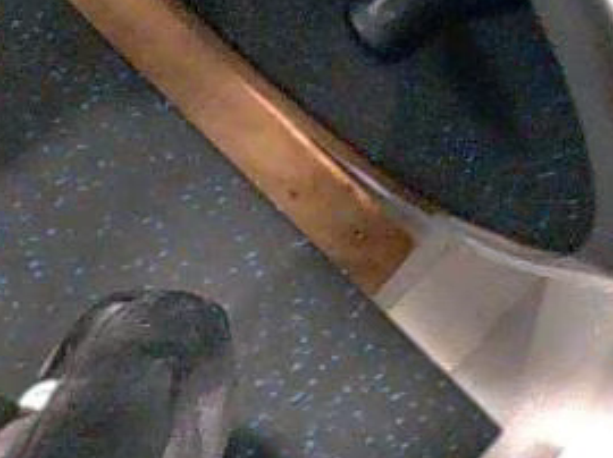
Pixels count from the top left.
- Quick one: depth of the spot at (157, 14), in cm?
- 65.6 centimeters
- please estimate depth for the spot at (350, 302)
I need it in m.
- 0.660 meters
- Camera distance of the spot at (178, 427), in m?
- 0.071 meters
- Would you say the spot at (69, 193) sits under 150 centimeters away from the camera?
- yes
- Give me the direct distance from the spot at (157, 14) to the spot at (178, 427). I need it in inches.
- 24.3 inches
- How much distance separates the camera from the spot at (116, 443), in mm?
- 66 millimeters
